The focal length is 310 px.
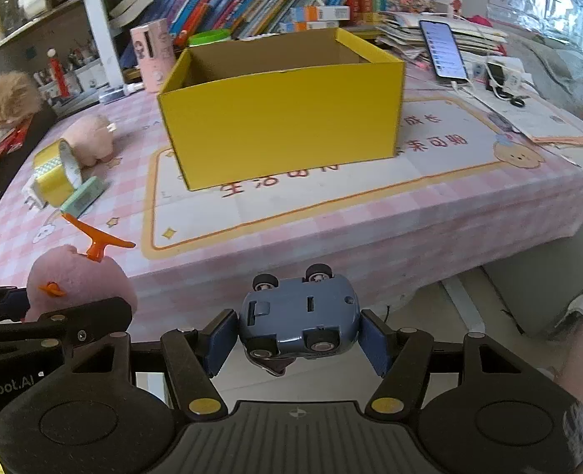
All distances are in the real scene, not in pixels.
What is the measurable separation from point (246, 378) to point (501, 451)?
0.96 metres

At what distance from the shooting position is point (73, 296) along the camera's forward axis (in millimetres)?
120

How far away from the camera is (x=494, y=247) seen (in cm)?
40.1

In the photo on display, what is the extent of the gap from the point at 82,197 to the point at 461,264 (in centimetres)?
52.3

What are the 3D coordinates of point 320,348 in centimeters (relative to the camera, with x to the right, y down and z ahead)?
(1.2, 4.5, 12.1)

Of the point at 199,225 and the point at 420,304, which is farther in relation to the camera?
the point at 420,304

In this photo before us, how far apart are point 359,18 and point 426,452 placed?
3.275ft

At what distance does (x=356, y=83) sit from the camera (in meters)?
0.28

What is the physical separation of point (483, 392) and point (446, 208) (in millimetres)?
289

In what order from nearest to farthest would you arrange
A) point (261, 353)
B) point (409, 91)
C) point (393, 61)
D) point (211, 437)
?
point (211, 437)
point (261, 353)
point (393, 61)
point (409, 91)

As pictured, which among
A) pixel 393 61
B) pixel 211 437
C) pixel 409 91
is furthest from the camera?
pixel 409 91

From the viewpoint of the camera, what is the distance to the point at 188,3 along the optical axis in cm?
60.1

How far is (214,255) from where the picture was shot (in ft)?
0.90

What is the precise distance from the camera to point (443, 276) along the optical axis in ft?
1.36

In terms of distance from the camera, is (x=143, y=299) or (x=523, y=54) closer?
(x=143, y=299)

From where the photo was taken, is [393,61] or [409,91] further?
[409,91]

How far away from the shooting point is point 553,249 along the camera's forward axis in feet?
2.10

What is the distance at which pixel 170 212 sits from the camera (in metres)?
0.32

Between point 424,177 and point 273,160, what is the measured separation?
171mm

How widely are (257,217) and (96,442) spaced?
26.9 cm

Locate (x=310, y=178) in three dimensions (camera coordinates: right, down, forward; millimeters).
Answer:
(20, -63, 337)

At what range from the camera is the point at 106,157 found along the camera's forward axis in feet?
1.34

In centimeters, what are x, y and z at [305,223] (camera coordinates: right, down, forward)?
(1.3, -1.3, 29.3)
